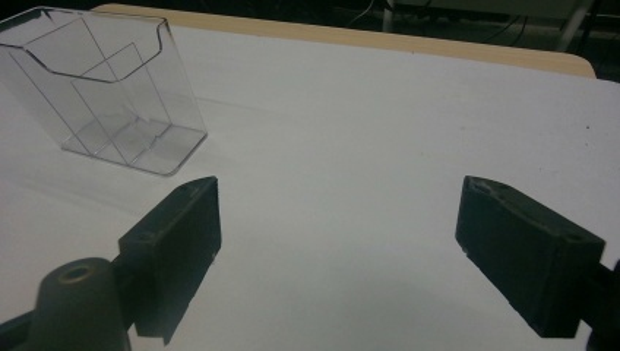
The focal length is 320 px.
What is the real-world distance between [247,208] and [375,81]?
191 mm

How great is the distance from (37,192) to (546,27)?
2038mm

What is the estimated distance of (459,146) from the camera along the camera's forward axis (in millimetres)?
255

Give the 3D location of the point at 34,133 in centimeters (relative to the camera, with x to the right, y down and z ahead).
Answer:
(-26.6, -4.0, 30.6)

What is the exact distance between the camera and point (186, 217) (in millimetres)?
73

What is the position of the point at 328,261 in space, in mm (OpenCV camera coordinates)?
(12, 53, 196)

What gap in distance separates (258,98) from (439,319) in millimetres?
246

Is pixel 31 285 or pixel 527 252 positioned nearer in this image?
pixel 527 252

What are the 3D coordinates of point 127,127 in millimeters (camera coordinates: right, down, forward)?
(-129, -33, 225)

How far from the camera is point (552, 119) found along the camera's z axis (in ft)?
0.885

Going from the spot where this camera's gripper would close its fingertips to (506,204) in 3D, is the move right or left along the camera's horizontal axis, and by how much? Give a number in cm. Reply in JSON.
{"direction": "right", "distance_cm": 4.0}

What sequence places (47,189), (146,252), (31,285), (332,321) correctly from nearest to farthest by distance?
(146,252), (332,321), (31,285), (47,189)

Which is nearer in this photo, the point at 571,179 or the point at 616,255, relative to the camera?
the point at 616,255

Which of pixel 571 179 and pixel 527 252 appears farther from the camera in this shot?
pixel 571 179

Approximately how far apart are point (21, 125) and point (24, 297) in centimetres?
21.2

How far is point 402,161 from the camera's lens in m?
0.249

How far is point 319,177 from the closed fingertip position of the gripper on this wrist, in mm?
130

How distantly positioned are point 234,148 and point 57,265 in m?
0.145

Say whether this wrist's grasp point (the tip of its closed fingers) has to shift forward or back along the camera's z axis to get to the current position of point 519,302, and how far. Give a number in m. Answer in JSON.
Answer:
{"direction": "back", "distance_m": 0.037}

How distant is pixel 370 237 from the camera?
205 millimetres

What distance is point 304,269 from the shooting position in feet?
0.633

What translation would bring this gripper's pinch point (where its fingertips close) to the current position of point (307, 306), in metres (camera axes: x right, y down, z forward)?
(-0.010, 0.067, 0.066)

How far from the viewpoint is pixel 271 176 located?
0.808ft

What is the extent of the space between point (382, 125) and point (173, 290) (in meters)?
0.240

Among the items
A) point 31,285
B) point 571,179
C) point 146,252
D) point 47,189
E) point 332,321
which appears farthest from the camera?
point 47,189

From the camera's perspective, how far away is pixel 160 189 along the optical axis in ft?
0.804

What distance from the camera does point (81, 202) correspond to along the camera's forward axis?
0.241m
